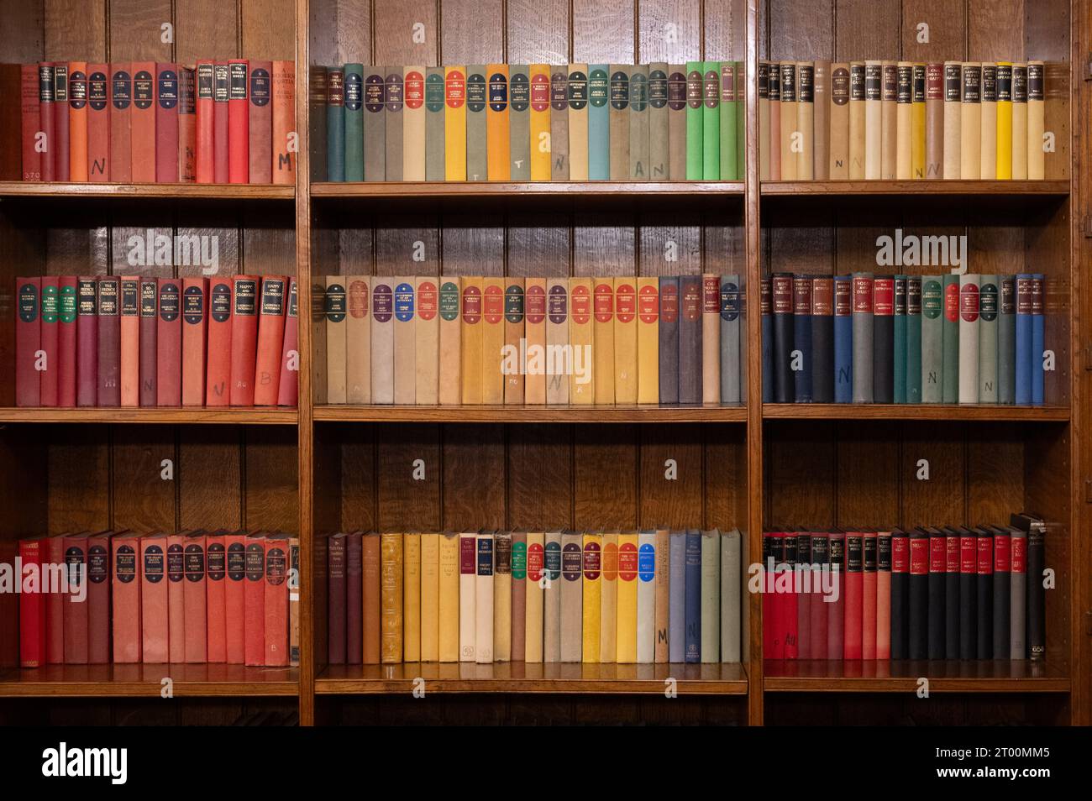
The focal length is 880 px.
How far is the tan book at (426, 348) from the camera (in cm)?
180.4
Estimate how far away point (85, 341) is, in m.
1.80
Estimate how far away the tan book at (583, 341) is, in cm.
180.3
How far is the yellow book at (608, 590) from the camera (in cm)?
180.3
